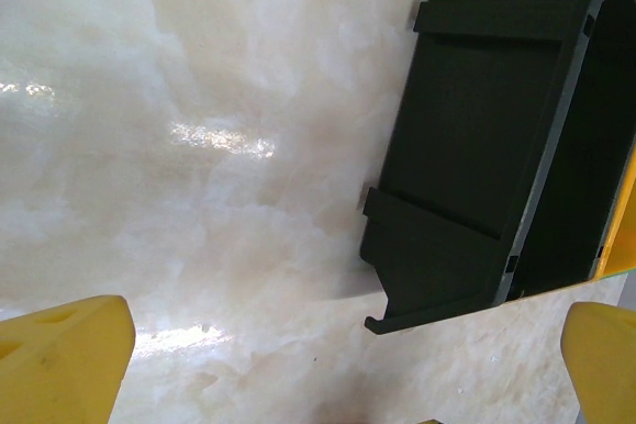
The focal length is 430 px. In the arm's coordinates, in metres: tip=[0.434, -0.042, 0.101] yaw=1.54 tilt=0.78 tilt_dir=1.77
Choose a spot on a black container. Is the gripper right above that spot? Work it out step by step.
Black container: pixel (538, 62)
Where the gripper would land: (182, 209)
Error right in the image ≈ 0.112 m
Error up in the image ≈ 0.049 m
Image right, in the arm's axes = (cos(yaw), sin(yaw)) = (cos(1.54), sin(1.54)) = (0.031, 1.000)
Image up, in the arm's axes = (-sin(yaw), cos(yaw)) = (-1.000, 0.031)
Move = error right · image right + error up · image up = 0.112 · (0.031, 1.000) + 0.049 · (-1.000, 0.031) = (-0.046, 0.114) m
New position = tip + move = (0.434, -0.042) + (-0.046, 0.114) = (0.388, 0.072) m
Distance to move = √((-0.046)² + 0.114²) = 0.123 m
Lined up (within 0.02 m)? 0.123 ≥ 0.02, so no
